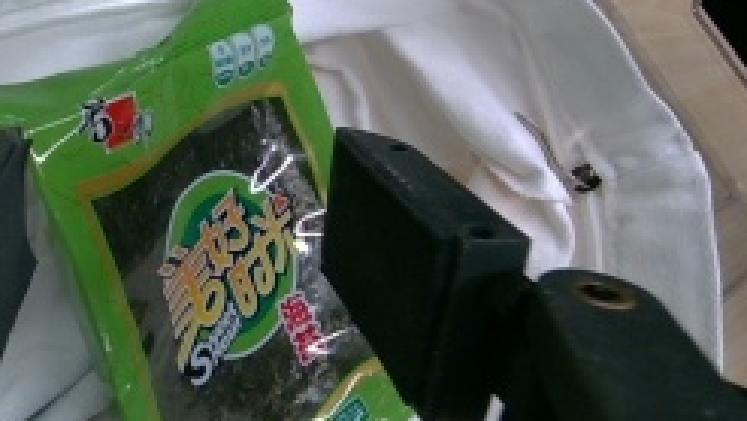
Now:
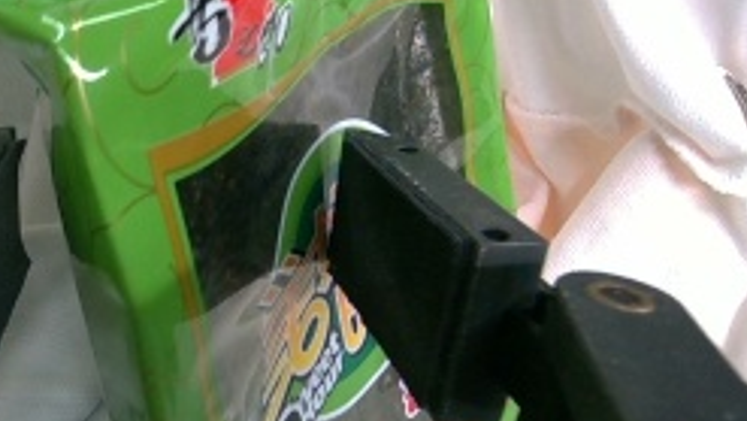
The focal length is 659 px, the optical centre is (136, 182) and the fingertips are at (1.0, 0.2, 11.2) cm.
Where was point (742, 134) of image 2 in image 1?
[536, 156]
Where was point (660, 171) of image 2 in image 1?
[492, 189]
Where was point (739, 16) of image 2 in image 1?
[530, 77]
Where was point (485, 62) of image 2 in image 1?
[322, 128]
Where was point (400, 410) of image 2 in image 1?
[296, 359]
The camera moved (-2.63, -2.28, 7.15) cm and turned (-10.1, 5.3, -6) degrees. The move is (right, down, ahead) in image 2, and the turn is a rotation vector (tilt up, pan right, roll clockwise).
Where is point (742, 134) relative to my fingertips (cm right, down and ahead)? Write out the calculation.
Match in image 1: (536, 156)
Lens distortion: small
Without the rotation = (536, 156) rotated by (10.1, -5.3, 6) degrees = (469, 80)
Shift in x = 469 - 742 = -273 px
Pixels from centre = 469 - 136 = 333 px
Depth = (focal length · move right - pixels from centre · move ahead) / shift = (659 · (-2.63) - 333 · 7.15) / (-273) = (-1733.17 - 2380.95) / (-273) = -4114.12 / (-273) = 15.1 cm
Right of the camera = (x - centre x) · depth / focal length = (742 - 136) · 15.1 / 659 = 13.9 cm
Down from the camera = (y - centre y) · depth / focal length = (134 - 182) · 15.1 / 659 = -1.1 cm
Offset = (right, down, depth) - fingertips = (13.9, -1.1, 15.1) - (1.0, 0.2, 11.2) = (12.9, -1.3, 3.9) cm
Is that point where the fingertips would close? no
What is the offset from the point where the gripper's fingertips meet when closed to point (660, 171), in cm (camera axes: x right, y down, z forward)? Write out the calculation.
Match in image 1: (492, 189)
Lens distortion: small
Without the rotation = (492, 189) rotated by (10.1, -5.3, 6) degrees = (423, 107)
Shift in x = 423 - 660 = -237 px
Pixels from centre = 423 - 136 = 287 px
Depth = (focal length · move right - pixels from centre · move ahead) / shift = (659 · (-2.63) - 287 · 7.15) / (-237) = (-1733.17 - 2052.05) / (-237) = -3785.22 / (-237) = 16.0 cm
Right of the camera ≈ 12.9 cm
Down from the camera ≈ -0.3 cm
Offset = (right, down, depth) - fingertips = (12.9, -0.3, 16.0) - (1.0, 0.2, 11.2) = (11.9, -0.5, 4.8) cm
Is that point where the fingertips would close? no
